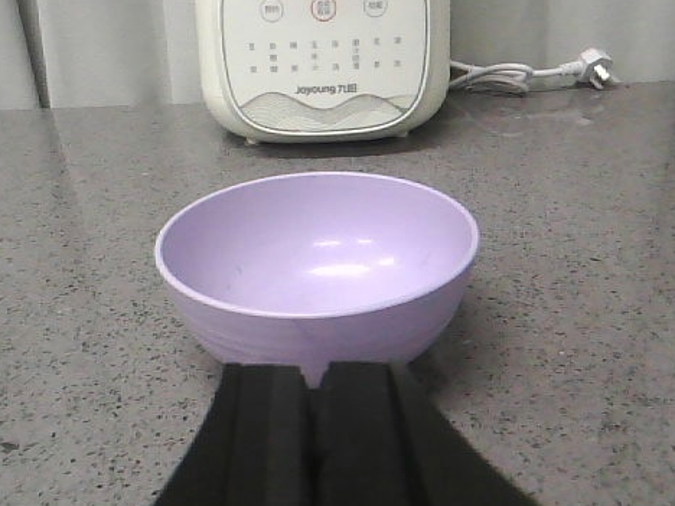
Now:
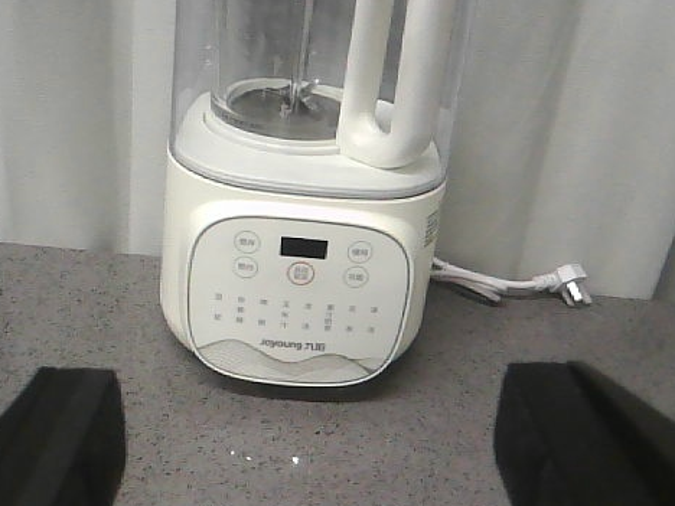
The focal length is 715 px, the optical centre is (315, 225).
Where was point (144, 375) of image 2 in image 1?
[196, 158]
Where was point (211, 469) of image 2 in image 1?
hidden
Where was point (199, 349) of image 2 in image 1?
[241, 108]
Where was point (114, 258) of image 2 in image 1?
[160, 107]
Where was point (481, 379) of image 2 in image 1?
[515, 132]
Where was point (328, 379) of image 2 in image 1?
[364, 124]
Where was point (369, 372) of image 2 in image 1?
[403, 111]
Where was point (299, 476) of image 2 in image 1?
hidden
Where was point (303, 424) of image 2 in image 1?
[347, 167]
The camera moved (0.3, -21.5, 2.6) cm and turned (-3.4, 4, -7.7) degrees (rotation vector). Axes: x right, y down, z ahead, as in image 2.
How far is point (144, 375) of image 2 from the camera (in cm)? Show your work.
In image 1: (196, 158)
Lens distortion: small
Without the rotation = (196, 158) rotated by (3.4, -4, 7.7) degrees = (156, 95)
Disparity in y = 95 − 375 = -280 px
Pixels from centre = 95 − 225 = -130 px
Depth = (focal length × move down − pixels from centre × move ahead) ÷ disparity = (715 × (-21.5) − (-130) × 2.6) ÷ (-280) = (-15372.5 − (-338)) ÷ (-280) = -15034.5 ÷ (-280) = 53.7 cm
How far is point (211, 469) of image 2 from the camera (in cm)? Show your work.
In image 1: hidden, so can't triangulate
Depth by eye ≈ 46.3 cm
